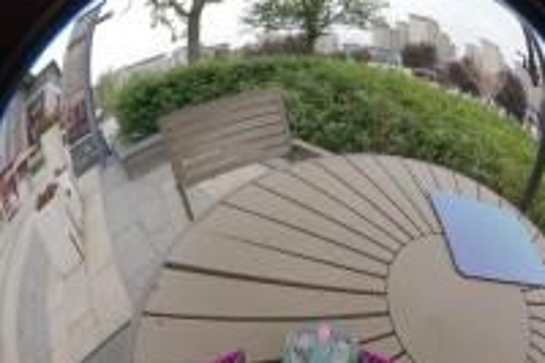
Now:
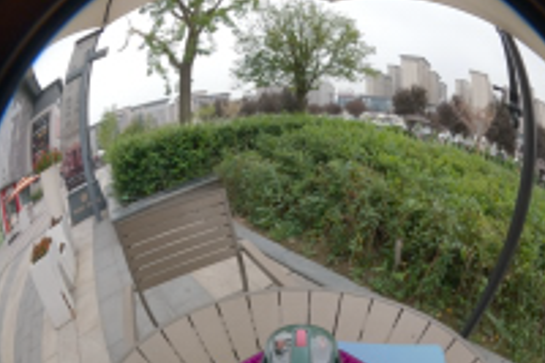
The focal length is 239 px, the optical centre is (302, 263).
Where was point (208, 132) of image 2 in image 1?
[222, 68]
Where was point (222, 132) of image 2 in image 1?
[235, 69]
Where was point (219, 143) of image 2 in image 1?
[233, 78]
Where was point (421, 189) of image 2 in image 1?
[446, 124]
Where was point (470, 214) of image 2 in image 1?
[493, 151]
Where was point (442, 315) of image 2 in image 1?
hidden
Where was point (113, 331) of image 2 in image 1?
[128, 263]
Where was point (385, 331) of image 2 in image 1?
[473, 195]
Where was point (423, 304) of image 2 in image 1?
hidden
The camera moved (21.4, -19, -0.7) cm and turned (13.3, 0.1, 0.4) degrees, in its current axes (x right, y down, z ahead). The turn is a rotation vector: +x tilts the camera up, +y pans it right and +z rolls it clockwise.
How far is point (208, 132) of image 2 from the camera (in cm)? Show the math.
Same point in image 1: (222, 68)
Lens distortion: too large to triangulate
Depth: about 278.9 cm
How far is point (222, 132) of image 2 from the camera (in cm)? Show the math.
Same point in image 1: (235, 69)
Lens distortion: too large to triangulate
Depth: about 295.1 cm
